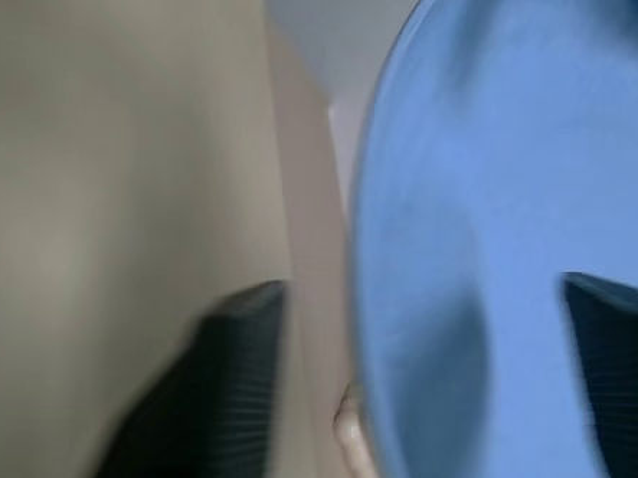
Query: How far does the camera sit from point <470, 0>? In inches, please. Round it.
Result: 5 in
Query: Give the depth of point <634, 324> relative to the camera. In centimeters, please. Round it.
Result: 8 cm
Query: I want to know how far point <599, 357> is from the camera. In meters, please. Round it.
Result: 0.08 m
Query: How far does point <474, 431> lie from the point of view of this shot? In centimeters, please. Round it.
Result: 10 cm
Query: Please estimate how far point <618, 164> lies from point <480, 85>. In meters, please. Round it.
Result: 0.05 m
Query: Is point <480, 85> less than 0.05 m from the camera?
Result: no
